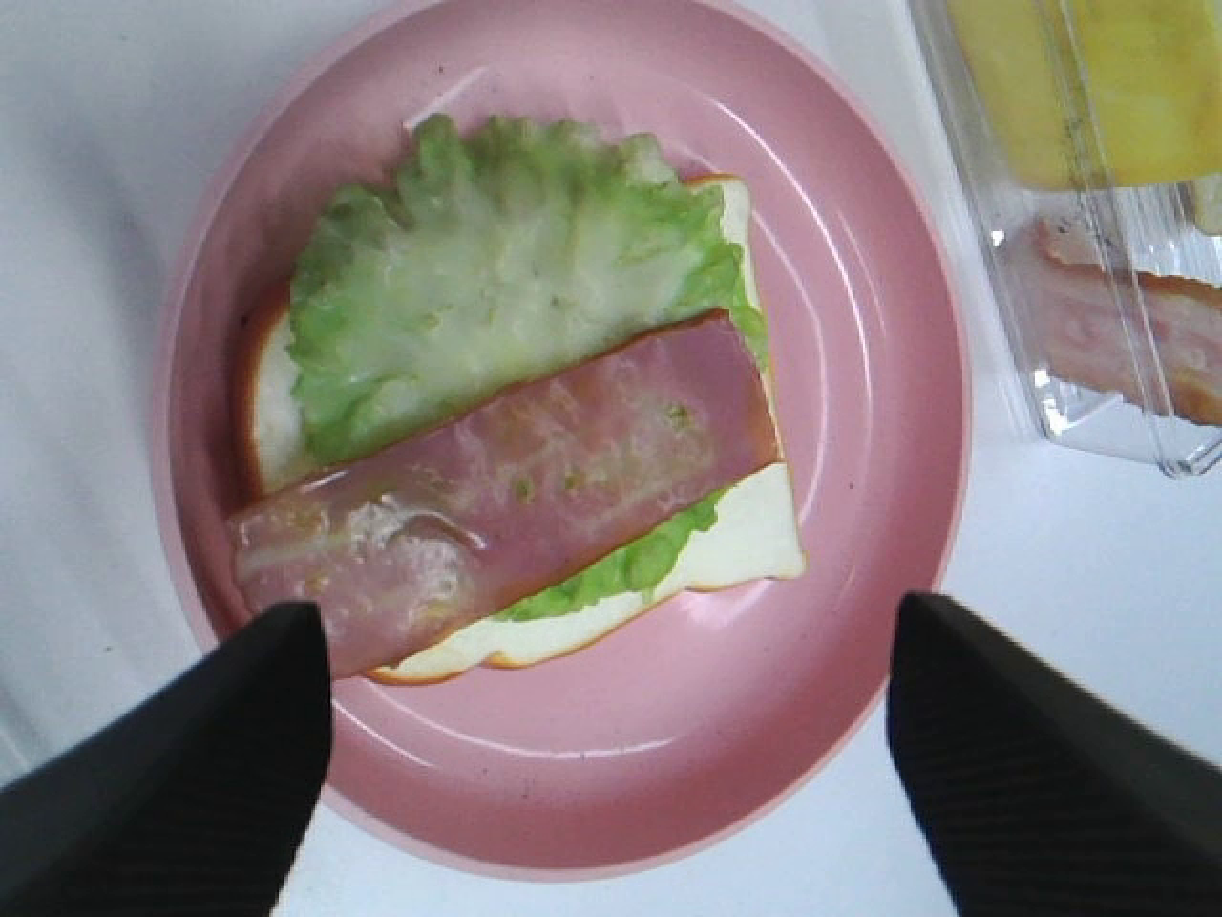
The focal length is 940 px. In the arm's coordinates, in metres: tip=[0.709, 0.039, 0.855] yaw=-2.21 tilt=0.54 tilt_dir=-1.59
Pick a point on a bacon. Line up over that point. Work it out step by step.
Bacon: at (505, 490)
Spot straight below the gripper: (417, 544)
Offset right in the image ≈ 0.018 m
Offset up in the image ≈ 0.011 m
Image right, in the arm's axes = (cos(yaw), sin(yaw)) = (cos(-2.21), sin(-2.21)) = (-0.597, -0.803)
Image up, in the arm's axes = (-sin(yaw), cos(yaw)) = (0.803, -0.597)
Move = offset right × image right + offset up × image up = 0.018 × (-0.597, -0.803) + 0.011 × (0.803, -0.597) = (-0.002, -0.021) m
New position = tip + move = (0.709, 0.039) + (-0.002, -0.021) = (0.707, 0.018) m
Distance to move = √((-0.002)² + (-0.021)²) = 0.021 m
Lined up before the move (within 0.02 m)? 0.021 ≥ 0.02, so no
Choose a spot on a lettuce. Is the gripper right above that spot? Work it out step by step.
Lettuce: at (487, 268)
Spot straight below the gripper: (417, 544)
Offset right in the image ≈ 0.016 m
Offset up in the image ≈ 0.059 m
Image right, in the arm's axes = (cos(yaw), sin(yaw)) = (cos(-2.21), sin(-2.21)) = (-0.597, -0.803)
Image up, in the arm's axes = (-sin(yaw), cos(yaw)) = (0.803, -0.597)
Move = offset right × image right + offset up × image up = 0.016 × (-0.597, -0.803) + 0.059 × (0.803, -0.597) = (0.038, -0.048) m
New position = tip + move = (0.709, 0.039) + (0.038, -0.048) = (0.747, -0.009) m
Distance to move = √(0.038² + (-0.048)²) = 0.061 m
Lined up (within 0.02 m)? 0.061 ≥ 0.02, so no
